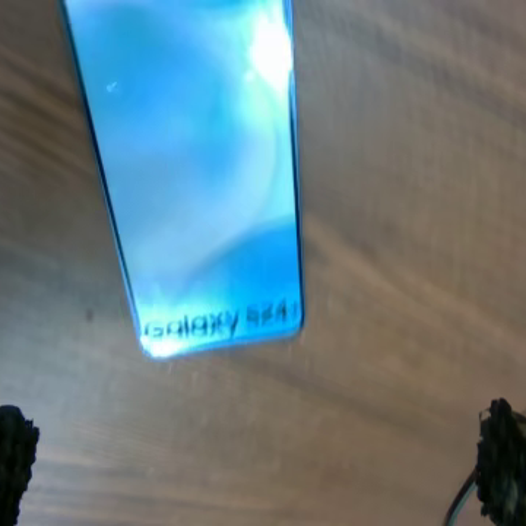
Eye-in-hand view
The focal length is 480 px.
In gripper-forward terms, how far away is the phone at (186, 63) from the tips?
10.9 cm
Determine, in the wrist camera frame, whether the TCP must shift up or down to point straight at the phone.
Up
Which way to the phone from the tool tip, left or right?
Left
